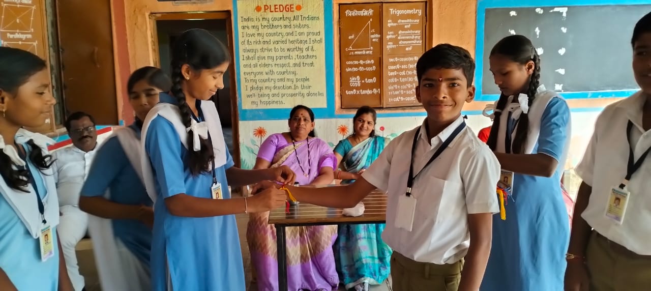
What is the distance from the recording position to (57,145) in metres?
3.41

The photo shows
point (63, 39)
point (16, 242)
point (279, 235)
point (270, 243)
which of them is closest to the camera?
point (16, 242)

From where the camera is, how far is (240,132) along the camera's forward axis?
180 inches

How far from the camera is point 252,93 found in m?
4.52

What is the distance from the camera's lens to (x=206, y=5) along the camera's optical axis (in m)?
4.36

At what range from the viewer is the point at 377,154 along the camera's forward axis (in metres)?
3.27

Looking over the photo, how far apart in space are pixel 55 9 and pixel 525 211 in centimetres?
437

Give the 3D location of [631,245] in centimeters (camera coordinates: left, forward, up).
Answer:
(-83, 108, -27)

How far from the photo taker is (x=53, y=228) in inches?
50.6

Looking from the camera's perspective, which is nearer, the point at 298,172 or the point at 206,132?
the point at 206,132

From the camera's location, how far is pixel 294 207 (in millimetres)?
2340

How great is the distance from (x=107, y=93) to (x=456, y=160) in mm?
4309

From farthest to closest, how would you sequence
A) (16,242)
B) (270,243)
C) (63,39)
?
(63,39)
(270,243)
(16,242)

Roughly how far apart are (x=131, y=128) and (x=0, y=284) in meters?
0.67

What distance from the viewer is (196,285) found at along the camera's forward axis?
133 cm

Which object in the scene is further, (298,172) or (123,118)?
(123,118)

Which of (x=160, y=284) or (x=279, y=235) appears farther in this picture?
(x=279, y=235)

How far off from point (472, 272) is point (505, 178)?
2.22ft

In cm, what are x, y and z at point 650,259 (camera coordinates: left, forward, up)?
(-87, 108, -30)

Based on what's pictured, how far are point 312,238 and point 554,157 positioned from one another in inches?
71.1

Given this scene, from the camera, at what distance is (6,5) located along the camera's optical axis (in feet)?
9.95

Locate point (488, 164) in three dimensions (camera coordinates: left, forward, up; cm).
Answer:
(-46, 113, -5)

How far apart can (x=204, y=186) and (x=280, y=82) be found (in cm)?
326
